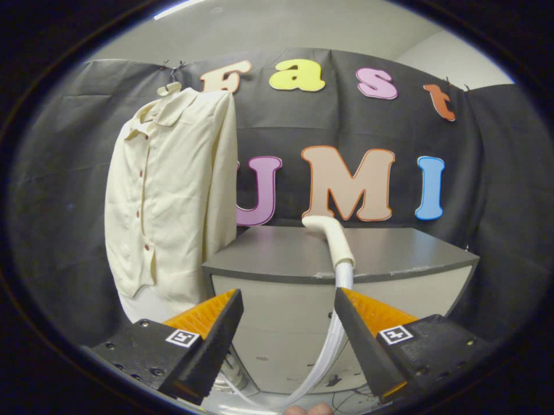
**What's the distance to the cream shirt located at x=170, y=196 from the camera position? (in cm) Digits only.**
33.0

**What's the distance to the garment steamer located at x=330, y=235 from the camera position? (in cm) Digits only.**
35.1

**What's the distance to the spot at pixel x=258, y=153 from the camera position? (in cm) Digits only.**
66.0

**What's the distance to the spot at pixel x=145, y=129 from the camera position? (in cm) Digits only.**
34.1

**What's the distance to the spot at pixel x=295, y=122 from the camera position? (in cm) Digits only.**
62.7

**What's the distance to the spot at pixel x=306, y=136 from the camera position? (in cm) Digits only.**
62.8

